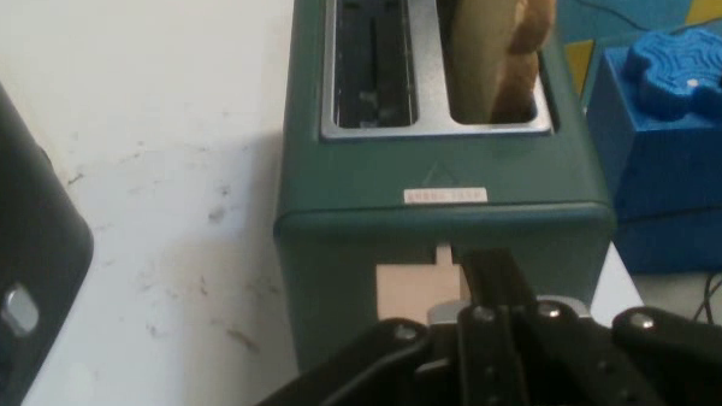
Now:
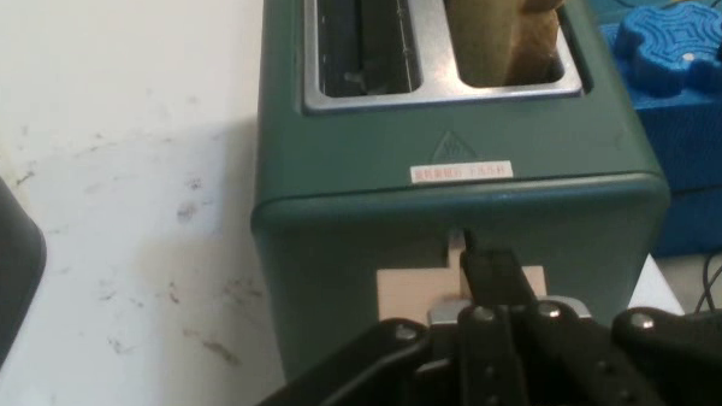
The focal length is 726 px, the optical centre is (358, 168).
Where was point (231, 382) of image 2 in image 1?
[251, 366]
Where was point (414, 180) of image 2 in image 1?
[406, 200]
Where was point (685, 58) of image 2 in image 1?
[689, 84]
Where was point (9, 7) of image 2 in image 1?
[61, 23]
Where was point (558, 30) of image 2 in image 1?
[537, 73]
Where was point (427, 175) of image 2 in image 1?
[417, 197]
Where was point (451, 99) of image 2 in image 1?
[442, 133]
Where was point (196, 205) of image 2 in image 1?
[225, 209]
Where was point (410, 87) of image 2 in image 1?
[411, 119]
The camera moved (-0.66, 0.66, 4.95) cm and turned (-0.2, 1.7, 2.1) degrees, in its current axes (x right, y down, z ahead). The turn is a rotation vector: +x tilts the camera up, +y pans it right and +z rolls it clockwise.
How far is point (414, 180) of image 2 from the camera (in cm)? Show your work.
In image 1: (406, 200)
Lens distortion: small
With the camera's turn undone = (406, 200) rotated by (0.2, -1.7, -2.1) degrees = (385, 196)
Parallax in x = 385 - 414 = -29 px
Pixels from centre = 385 - 358 = 27 px
Depth = (focal length * move right - pixels from centre * move ahead) / parallax = (726 * (-0.66) - 27 * 4.95) / (-29) = (-479.16 - 133.65) / (-29) = -612.81 / (-29) = 21.1 cm
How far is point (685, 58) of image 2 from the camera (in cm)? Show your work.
In image 1: (689, 84)
Lens distortion: small
With the camera's turn undone = (689, 84) rotated by (0.2, -1.7, -2.1) degrees = (660, 71)
Parallax in x = 660 - 685 = -25 px
Pixels from centre = 660 - 358 = 302 px
Depth = (focal length * move right - pixels from centre * move ahead) / parallax = (726 * (-0.66) - 302 * 4.95) / (-25) = (-479.16 - 1494.9) / (-25) = -1974.06 / (-25) = 79.0 cm
